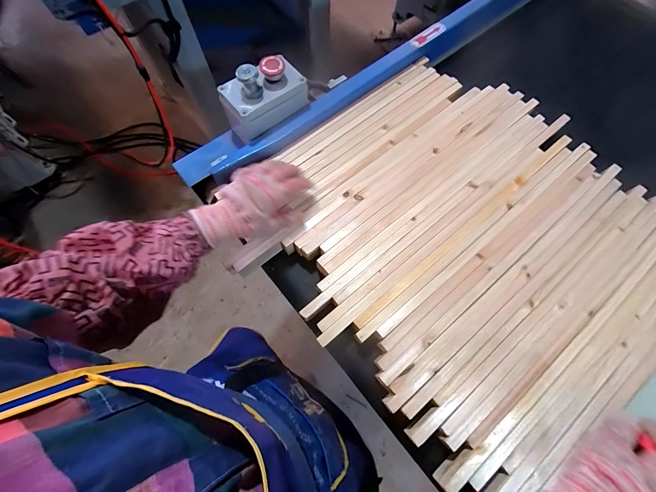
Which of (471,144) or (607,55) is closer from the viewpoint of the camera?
(471,144)

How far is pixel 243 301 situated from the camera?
1326 millimetres

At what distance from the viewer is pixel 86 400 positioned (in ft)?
0.633

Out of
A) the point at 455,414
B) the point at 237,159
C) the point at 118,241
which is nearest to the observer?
the point at 118,241

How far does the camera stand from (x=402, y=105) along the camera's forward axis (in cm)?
55.2

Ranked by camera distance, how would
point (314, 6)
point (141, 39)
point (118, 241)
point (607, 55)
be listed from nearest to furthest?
point (118, 241) < point (607, 55) < point (141, 39) < point (314, 6)

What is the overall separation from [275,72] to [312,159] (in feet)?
0.463

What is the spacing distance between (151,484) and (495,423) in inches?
15.02

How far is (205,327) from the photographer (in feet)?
4.243

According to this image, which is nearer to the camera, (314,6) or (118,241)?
(118,241)

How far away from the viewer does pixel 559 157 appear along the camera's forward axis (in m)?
0.510

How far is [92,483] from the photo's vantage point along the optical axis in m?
0.149

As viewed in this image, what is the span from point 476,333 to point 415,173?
0.265 m

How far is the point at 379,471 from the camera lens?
42.09 inches

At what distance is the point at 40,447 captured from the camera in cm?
15.5

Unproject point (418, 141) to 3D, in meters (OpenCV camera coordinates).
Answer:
(0.161, -0.185, 0.523)

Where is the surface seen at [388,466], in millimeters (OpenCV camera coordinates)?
(219, 801, 1070)

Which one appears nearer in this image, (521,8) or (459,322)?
(459,322)

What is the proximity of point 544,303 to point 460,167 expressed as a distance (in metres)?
0.245

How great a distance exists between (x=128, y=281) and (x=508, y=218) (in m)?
0.543

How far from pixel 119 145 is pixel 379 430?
6.029 ft

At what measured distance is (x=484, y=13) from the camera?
64.2 cm

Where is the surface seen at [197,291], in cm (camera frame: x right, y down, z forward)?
(-58.4, 20.3, 132.0)
